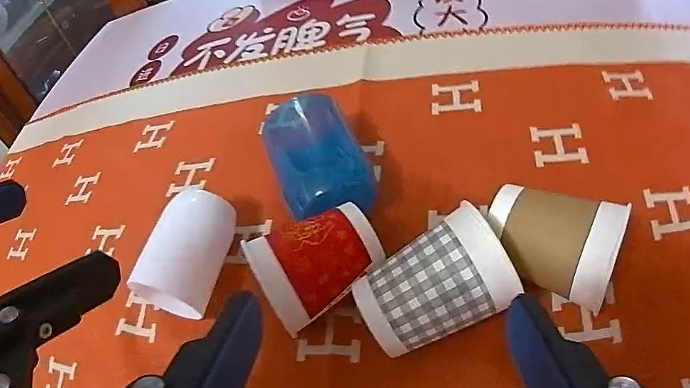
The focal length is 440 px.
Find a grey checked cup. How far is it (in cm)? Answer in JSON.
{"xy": [439, 288], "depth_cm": 23.8}
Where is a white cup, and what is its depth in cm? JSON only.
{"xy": [183, 256], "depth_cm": 29.9}
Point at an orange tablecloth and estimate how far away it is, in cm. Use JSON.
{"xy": [683, 345], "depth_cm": 23.5}
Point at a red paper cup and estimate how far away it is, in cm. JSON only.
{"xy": [318, 267], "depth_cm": 26.6}
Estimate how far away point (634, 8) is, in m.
0.464
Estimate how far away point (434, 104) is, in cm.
41.4
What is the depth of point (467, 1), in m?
0.526
